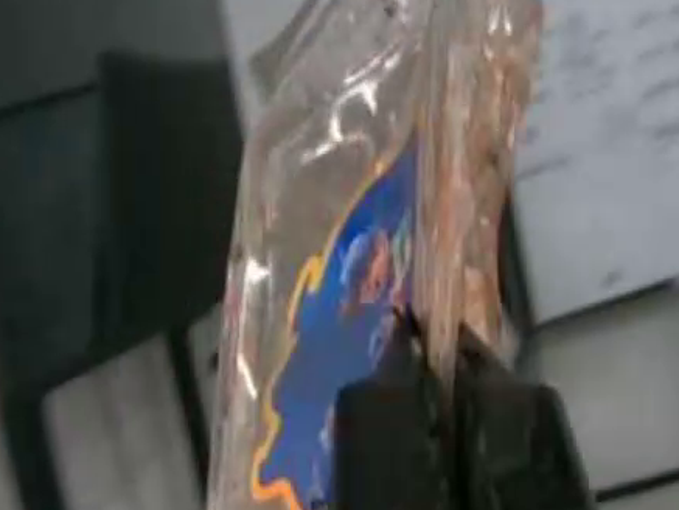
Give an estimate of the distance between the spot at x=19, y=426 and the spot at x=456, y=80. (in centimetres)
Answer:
74 cm
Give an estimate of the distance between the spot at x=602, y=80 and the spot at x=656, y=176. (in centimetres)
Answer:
32 cm
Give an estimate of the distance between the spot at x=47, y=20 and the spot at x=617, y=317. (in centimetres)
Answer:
242 cm
